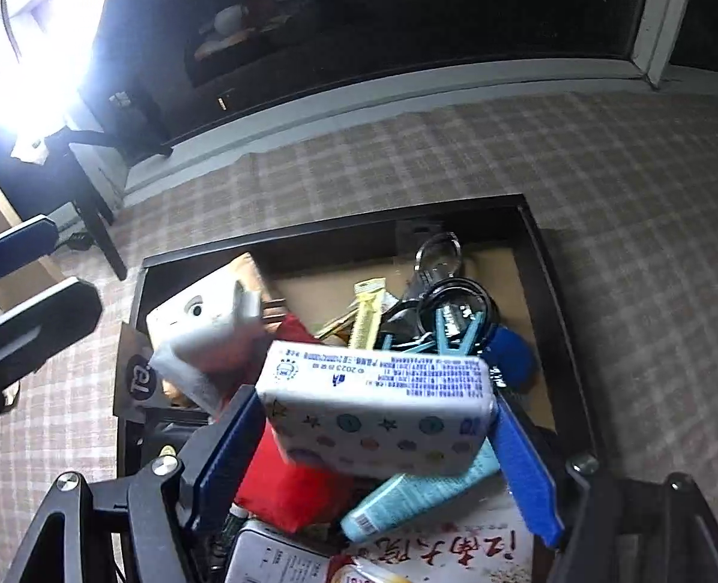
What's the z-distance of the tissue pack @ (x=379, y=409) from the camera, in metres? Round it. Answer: 0.10 metres
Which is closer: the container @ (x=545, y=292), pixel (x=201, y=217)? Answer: the container @ (x=545, y=292)
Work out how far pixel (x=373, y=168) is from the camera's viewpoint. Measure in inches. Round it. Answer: 15 inches
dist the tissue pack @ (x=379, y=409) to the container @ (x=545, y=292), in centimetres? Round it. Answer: 20 centimetres
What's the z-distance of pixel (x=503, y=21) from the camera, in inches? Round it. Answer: 15 inches
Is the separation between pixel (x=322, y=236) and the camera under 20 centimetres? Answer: no
